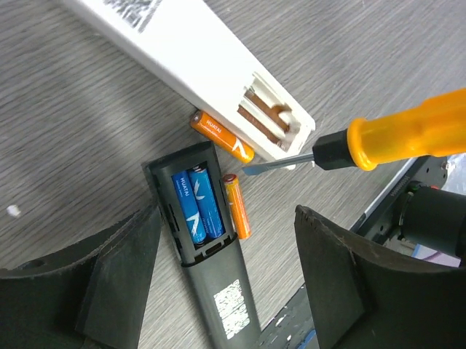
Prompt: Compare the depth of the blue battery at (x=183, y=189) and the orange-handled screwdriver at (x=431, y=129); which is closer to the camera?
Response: The orange-handled screwdriver

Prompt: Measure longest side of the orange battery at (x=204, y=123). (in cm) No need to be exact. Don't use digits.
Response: Four centimetres

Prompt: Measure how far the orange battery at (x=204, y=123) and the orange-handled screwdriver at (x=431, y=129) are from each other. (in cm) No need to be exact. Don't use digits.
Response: Ten centimetres

